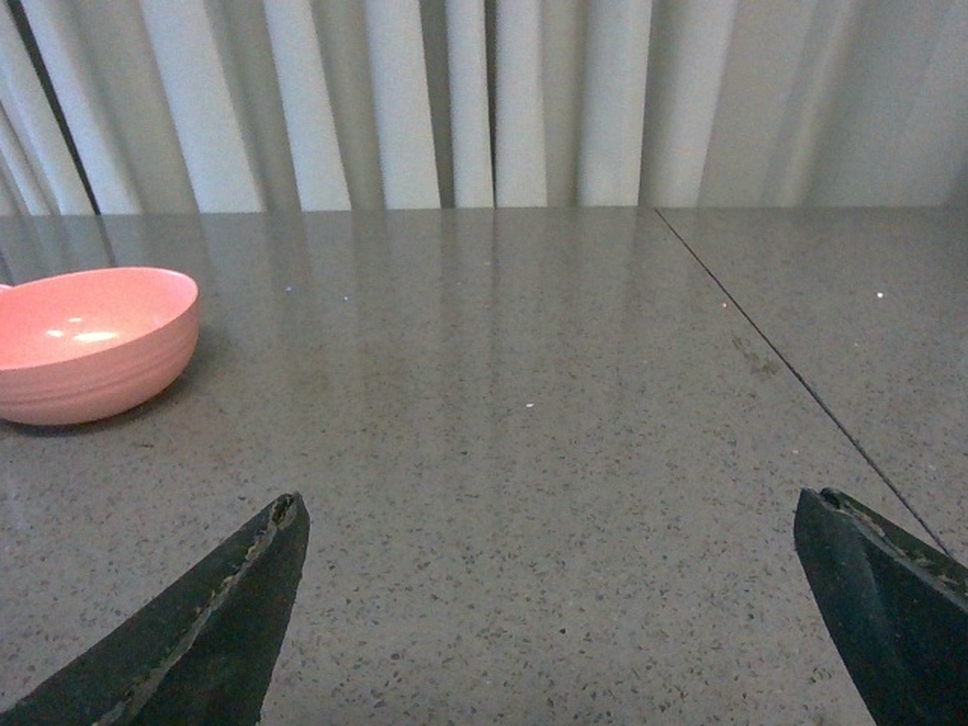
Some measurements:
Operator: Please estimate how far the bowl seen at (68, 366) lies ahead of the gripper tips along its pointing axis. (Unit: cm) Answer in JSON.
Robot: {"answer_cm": 16.8}
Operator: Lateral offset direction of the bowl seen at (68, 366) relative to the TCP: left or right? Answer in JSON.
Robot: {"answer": "left"}
